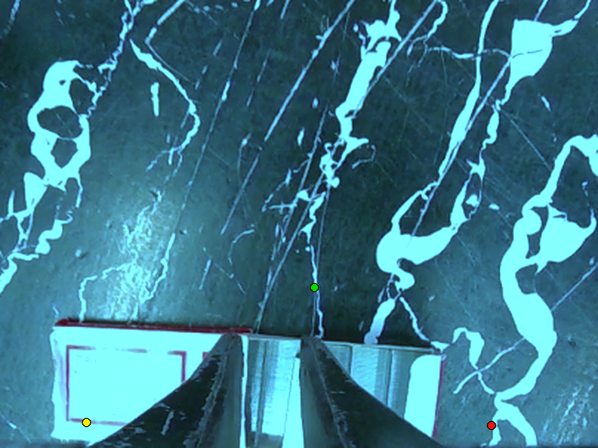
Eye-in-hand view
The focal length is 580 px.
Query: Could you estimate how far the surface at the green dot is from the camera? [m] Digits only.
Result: 0.195
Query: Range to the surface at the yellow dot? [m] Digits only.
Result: 0.193
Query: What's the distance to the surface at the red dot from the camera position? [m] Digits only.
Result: 0.188
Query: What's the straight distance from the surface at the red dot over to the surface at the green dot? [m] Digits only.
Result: 0.074
